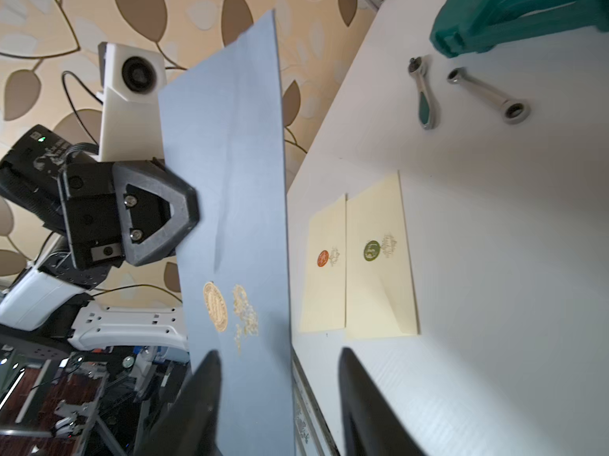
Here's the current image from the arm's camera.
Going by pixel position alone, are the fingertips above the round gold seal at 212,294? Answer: Nope.
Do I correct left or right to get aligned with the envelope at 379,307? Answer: Right.
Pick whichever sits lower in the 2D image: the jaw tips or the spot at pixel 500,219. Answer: The jaw tips.
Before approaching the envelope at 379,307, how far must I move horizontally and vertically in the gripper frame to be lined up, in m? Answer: Right by 0.128 metres; down by 0.159 metres.
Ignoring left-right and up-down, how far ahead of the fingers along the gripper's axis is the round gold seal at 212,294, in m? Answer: 0.058 metres.
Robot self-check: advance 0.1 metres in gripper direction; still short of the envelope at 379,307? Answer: Yep.
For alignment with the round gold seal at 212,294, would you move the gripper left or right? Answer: Left.
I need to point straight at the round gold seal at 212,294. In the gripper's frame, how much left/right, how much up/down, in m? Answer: Left by 0.040 metres; down by 0.021 metres.
